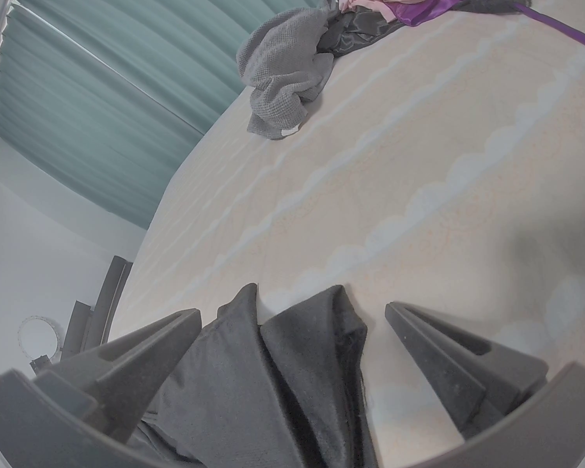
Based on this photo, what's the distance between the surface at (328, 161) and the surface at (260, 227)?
0.09 m

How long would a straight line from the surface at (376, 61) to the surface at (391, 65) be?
0.04 m

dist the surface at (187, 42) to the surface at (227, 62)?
0.30 m

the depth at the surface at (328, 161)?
0.16 m

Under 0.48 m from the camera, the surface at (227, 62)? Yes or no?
no

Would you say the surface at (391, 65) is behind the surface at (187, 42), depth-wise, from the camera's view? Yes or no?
no

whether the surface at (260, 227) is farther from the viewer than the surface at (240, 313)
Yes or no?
yes

